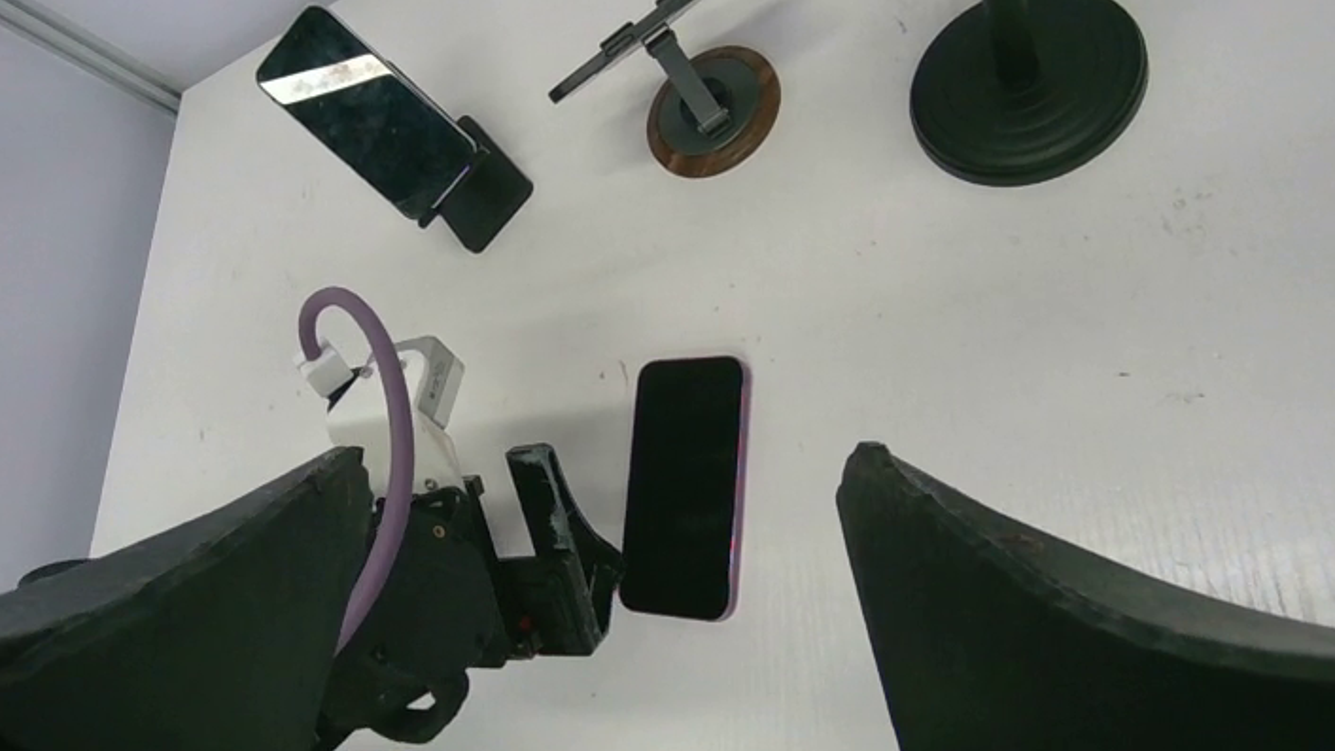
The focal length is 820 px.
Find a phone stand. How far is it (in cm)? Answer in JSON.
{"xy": [1033, 67], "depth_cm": 41.1}
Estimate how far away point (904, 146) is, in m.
0.460
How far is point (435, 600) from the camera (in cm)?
27.5
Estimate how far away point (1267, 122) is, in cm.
36.7
